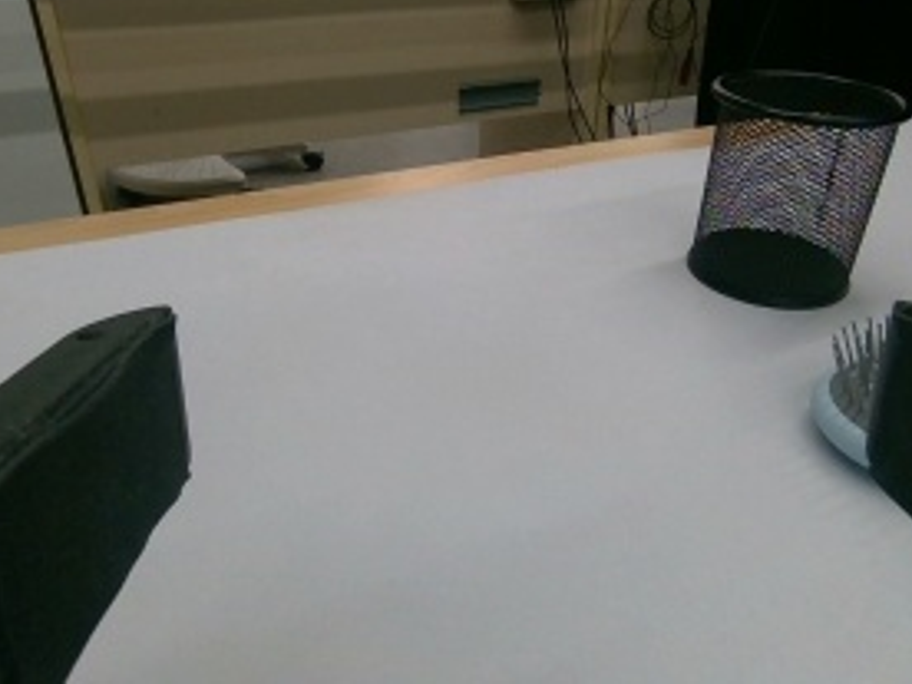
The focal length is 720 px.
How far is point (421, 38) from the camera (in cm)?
152.5
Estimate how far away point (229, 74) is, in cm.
140.3
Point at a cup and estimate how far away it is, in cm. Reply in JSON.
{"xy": [807, 123], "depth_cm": 31.0}
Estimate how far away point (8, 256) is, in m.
0.398
